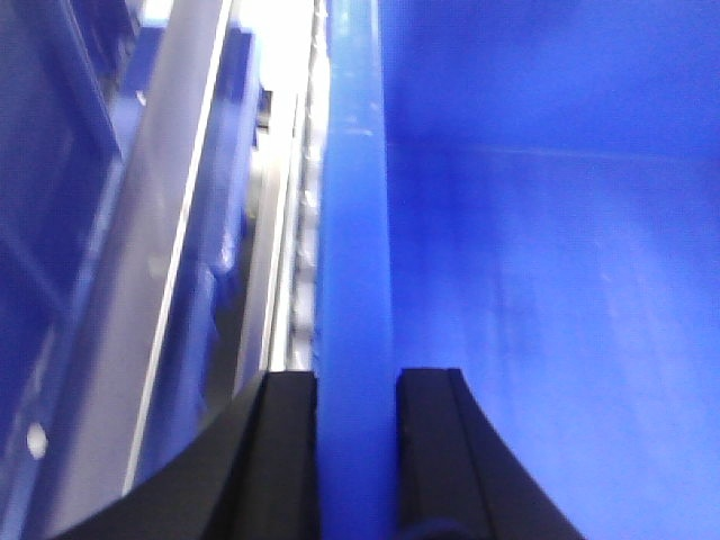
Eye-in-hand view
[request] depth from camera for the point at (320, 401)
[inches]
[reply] 3.8 in.
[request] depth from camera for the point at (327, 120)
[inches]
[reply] 5.7 in.
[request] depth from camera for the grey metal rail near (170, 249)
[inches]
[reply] 11.1 in.
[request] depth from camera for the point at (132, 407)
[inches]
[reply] 9.5 in.
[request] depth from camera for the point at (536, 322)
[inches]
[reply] 11.5 in.
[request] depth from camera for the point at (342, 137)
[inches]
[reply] 5.5 in.
